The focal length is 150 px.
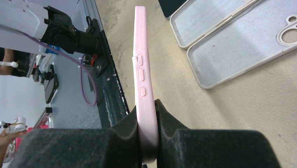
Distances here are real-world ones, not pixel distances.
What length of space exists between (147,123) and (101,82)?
1.223 feet

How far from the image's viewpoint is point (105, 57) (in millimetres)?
423

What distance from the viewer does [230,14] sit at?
21.0 cm

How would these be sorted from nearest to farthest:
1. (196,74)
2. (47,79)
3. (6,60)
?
(196,74) → (47,79) → (6,60)

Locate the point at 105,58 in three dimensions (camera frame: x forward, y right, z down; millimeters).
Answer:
(420, -127, -77)

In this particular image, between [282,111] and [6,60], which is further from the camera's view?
[6,60]

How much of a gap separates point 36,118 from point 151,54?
9.154ft

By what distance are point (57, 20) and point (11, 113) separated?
2632 millimetres

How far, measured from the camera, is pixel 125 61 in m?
0.374

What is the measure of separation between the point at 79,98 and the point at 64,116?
0.153 meters

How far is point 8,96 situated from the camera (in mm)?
2264

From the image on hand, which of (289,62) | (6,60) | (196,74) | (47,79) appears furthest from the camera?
(6,60)

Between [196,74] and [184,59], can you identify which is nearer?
[196,74]

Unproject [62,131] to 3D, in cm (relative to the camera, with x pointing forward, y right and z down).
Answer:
(3.5, -2.0, 1.0)

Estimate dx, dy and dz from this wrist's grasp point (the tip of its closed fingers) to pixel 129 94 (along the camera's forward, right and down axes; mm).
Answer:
(204, -49, 4)

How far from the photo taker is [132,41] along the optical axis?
0.365 meters

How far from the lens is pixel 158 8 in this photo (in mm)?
313

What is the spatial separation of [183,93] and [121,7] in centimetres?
30.5

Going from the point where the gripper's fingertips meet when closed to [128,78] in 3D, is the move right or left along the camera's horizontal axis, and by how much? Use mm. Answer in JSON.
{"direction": "left", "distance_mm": 52}

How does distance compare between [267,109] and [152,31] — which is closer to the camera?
[267,109]

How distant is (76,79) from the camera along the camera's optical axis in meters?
0.560

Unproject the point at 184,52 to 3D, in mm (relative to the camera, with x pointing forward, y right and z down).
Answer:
(263, 57, -58)

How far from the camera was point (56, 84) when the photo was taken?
69.0 cm

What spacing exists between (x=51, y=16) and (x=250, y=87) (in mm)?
432

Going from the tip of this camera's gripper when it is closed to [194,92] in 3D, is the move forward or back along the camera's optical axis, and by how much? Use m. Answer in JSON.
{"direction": "forward", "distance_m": 0.093}

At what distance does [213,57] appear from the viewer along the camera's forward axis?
0.225 metres

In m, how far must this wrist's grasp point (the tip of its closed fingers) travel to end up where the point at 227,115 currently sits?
0.122
